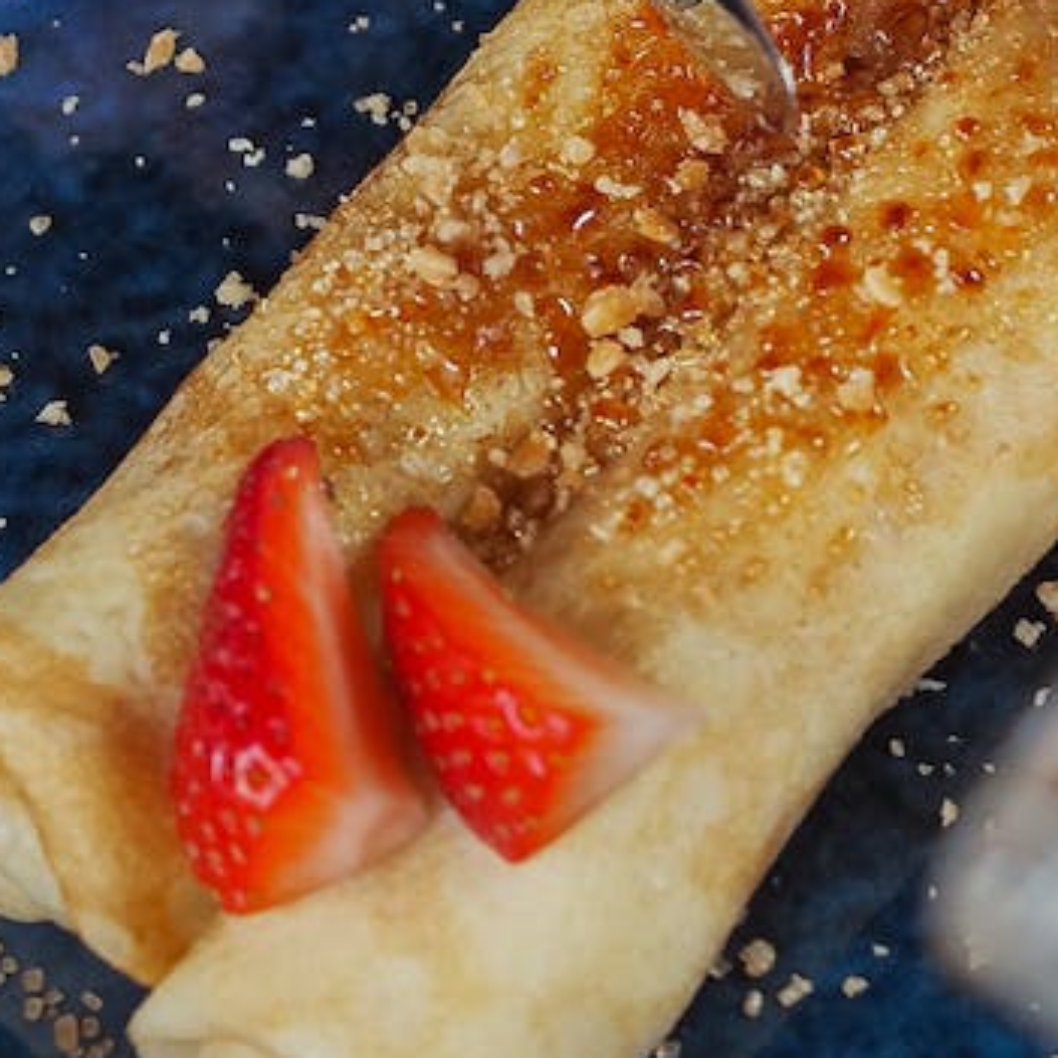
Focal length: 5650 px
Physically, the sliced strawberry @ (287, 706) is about 1.4 inches in length.
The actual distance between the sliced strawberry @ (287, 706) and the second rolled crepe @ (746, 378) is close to 2.2 inches.
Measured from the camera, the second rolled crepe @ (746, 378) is 19.0 inches away.
